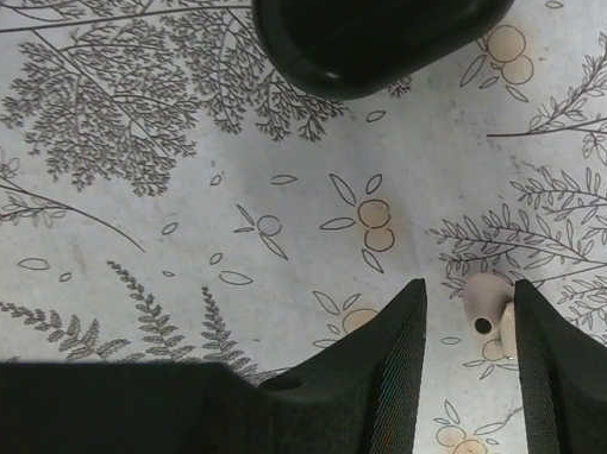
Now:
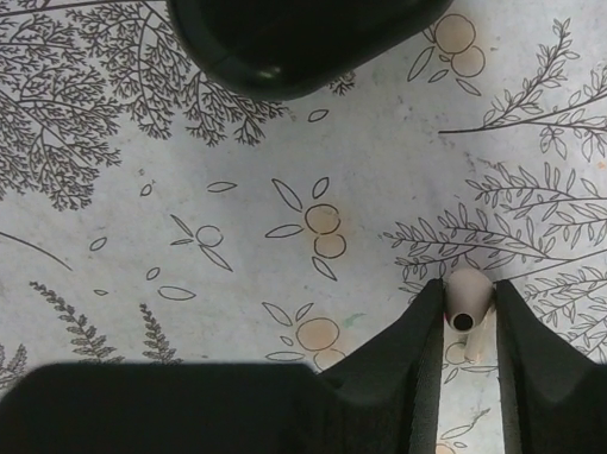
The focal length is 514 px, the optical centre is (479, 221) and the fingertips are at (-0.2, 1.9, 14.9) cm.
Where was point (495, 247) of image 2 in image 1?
[536, 247]
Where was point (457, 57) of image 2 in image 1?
[507, 66]
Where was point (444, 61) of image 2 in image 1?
[495, 68]
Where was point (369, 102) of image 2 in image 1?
[423, 105]
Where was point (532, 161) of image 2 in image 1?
[574, 165]
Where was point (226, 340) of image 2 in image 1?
[277, 325]
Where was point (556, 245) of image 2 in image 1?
[594, 248]
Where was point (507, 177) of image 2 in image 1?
[550, 181]
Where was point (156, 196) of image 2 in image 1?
[224, 186]
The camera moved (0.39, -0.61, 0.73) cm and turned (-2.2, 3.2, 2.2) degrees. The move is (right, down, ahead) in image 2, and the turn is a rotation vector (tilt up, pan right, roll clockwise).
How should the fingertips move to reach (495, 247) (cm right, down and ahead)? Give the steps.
In image 1: (536, 247)
Lens distortion: small
Corrected for the turn = (536, 247) rotated by (2.2, -3.2, -2.2) degrees = (508, 226)
Shift in y = 226 − 247 = -21 px
Pixels from centre = 226 − 221 = 5 px
Depth = (focal length × move down − pixels from centre × move ahead) / shift = (514 × (-0.61) − 5 × 0.73) / (-21) = (-313.54 − 3.65) / (-21) = -317.19 / (-21) = 15.1 cm
Right of the camera = (x − centre x) × depth / focal length = (495 − 479) × 15.1 / 514 = 0.5 cm
Down from the camera = (y − centre y) × depth / focal length = (247 − 221) × 15.1 / 514 = 0.8 cm
From the fingertips = (right, down, depth) − fingertips = (0.5, 0.8, 15.1) − (-0.2, 1.9, 14.9) = (0.7, -1.1, 0.2) cm
Between the fingers? maybe
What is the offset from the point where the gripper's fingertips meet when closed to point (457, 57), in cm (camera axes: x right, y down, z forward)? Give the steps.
In image 1: (507, 66)
Lens distortion: small
Corrected for the turn = (507, 66) rotated by (2.2, -3.2, -2.2) degrees = (472, 44)
Shift in x = 472 − 457 = 15 px
Pixels from centre = 472 − 479 = -7 px
Depth = (focal length × move right − pixels from centre × move ahead) / shift = (514 × 0.39 − (-7) × 0.73) / 15 = (200.46 − (-5.11)) / 15 = 205.57 / 15 = 13.7 cm
Right of the camera = (x − centre x) × depth / focal length = (457 − 479) × 13.7 / 514 = -0.6 cm
Down from the camera = (y − centre y) × depth / focal length = (57 − 221) × 13.7 / 514 = -4.4 cm
From the fingertips = (right, down, depth) − fingertips = (-0.6, -4.4, 13.7) − (-0.2, 1.9, 14.9) = (-0.4, -6.3, -1.2) cm
Between the fingers? no
